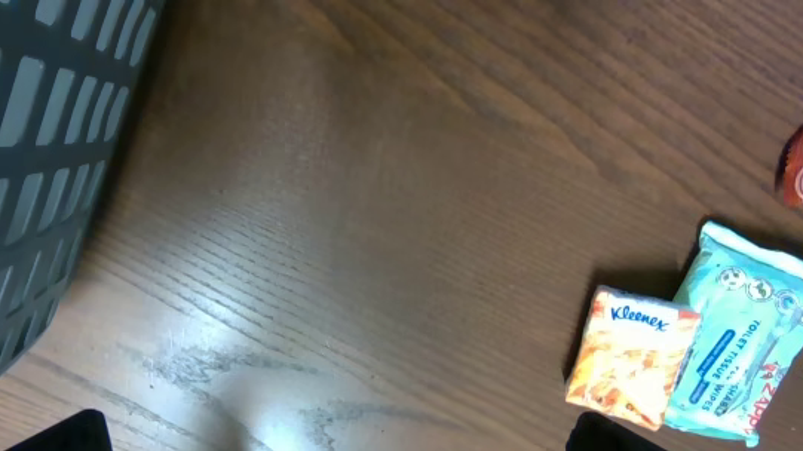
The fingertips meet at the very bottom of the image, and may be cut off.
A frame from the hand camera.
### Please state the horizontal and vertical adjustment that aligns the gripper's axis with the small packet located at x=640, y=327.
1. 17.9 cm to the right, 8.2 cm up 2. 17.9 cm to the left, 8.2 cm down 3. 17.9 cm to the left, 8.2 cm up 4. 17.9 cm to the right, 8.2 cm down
4

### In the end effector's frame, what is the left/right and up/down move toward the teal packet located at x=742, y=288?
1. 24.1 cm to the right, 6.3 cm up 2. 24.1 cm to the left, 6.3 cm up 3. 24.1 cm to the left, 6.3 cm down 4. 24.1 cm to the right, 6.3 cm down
4

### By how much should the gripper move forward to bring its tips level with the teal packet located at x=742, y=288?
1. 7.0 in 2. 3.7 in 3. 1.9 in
1

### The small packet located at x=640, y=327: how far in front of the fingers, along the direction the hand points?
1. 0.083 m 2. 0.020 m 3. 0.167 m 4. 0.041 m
3

